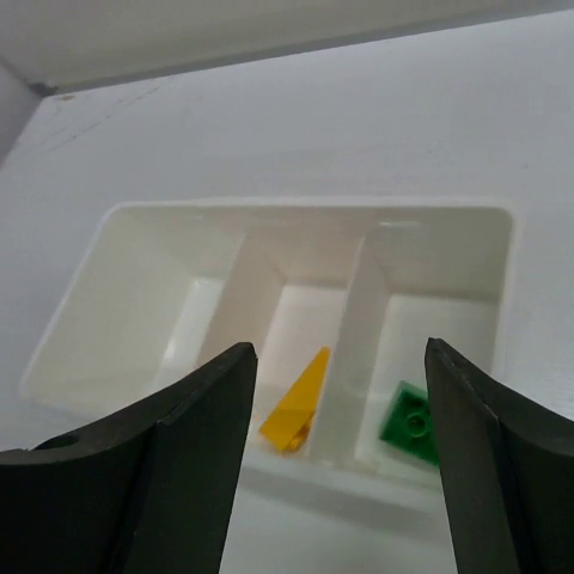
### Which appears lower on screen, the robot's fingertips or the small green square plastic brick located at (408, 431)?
The small green square plastic brick located at (408, 431).

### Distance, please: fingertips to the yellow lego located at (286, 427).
14.1 cm.

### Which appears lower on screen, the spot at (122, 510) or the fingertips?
The spot at (122, 510).

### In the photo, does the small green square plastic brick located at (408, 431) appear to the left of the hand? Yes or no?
No.

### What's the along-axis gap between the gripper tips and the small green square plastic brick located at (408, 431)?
2.2 cm.

